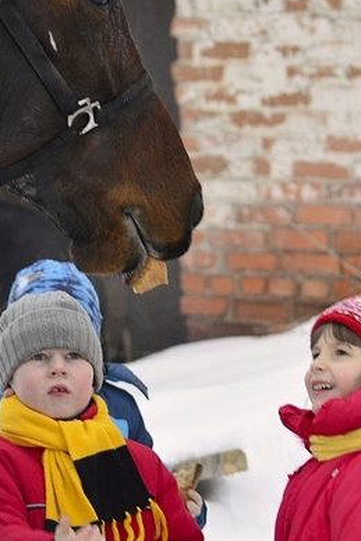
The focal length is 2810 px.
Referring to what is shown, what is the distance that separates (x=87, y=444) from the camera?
4.74 m

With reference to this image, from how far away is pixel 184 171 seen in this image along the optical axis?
5169mm

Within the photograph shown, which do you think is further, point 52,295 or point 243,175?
point 243,175

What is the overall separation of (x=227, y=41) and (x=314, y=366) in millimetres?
7286

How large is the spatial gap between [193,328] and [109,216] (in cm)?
751

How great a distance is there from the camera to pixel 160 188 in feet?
16.8

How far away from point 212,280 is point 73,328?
24.6 ft

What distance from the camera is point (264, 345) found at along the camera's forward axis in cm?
1188

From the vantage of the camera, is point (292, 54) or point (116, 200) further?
point (292, 54)

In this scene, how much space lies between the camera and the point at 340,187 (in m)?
11.8

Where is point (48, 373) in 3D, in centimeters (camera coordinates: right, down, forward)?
(-23, 18, 485)

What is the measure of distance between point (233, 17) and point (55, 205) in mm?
6863

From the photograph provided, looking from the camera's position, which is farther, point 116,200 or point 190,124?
point 190,124

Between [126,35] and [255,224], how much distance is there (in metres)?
7.05

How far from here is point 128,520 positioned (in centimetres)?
476

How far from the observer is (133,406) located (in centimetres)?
599

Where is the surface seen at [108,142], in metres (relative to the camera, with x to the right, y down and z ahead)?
(-0.13, -0.23, 5.06)

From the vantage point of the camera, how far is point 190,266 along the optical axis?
12.5m

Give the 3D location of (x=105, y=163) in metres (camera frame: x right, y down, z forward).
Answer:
(-0.14, -0.19, 5.07)

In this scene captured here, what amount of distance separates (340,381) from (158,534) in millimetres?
453

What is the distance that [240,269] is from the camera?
40.2ft
